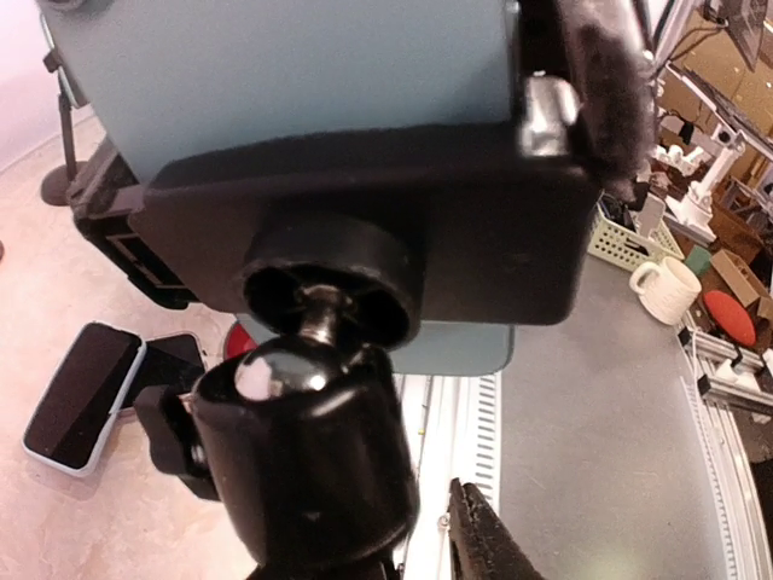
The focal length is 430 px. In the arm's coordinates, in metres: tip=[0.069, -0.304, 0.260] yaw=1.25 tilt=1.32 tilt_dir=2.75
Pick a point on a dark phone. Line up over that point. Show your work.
Dark phone: at (76, 410)
Where the gripper would land: (393, 501)
Gap right in the image ≈ -0.215 m
Gap up in the image ≈ 0.112 m
Image right, in the arm's axes = (cos(yaw), sin(yaw)) = (cos(1.25), sin(1.25)) = (0.315, 0.949)
Image up, in the arm's axes = (-sin(yaw), cos(yaw)) = (-0.949, 0.315)
Move = gap right · image right + gap up · image up = -0.215 · (0.315, 0.949) + 0.112 · (-0.949, 0.315) = (-0.174, -0.169) m
Target = tip + move = (0.069, -0.304) + (-0.174, -0.169) = (-0.105, -0.473) m
Distance to move = √((-0.174)² + (-0.169)²) = 0.243 m
Lined up already (within 0.02 m)? 0.243 ≥ 0.02, so no
